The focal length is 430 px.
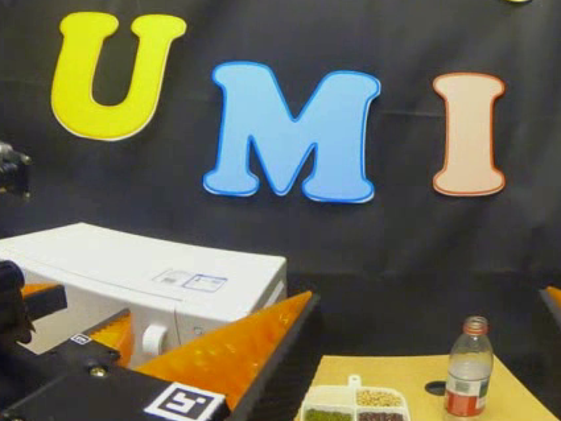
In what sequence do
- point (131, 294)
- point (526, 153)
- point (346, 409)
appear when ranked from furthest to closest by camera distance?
point (526, 153), point (346, 409), point (131, 294)

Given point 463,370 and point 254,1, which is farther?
point 254,1

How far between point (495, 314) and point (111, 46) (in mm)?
1074

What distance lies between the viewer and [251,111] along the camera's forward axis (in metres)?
0.832

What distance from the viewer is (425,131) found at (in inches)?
31.15

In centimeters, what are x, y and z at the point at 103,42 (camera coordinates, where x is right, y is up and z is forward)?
(-43.6, 38.5, 84.4)

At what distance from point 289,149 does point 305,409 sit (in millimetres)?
543

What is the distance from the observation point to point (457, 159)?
78.4 cm

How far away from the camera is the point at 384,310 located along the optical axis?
857 mm

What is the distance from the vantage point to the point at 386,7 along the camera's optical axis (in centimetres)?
76.9

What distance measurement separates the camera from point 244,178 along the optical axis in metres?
0.856

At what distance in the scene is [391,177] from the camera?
2.676 ft

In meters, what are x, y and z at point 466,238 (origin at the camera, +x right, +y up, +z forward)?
(0.379, -0.076, 0.817)

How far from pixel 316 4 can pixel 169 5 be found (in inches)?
13.14

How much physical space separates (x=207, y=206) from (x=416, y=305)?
0.486 metres

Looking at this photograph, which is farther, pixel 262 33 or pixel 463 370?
pixel 262 33

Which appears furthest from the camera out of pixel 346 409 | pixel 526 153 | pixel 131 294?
pixel 526 153

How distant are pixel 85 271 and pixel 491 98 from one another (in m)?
0.817

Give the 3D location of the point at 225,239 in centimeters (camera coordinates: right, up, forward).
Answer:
(-11.8, -7.1, 88.5)

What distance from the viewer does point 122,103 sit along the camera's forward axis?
2.813ft

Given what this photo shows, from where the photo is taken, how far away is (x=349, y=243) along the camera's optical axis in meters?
0.849

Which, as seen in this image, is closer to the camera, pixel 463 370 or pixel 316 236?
pixel 463 370

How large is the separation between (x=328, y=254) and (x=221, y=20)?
0.592 m
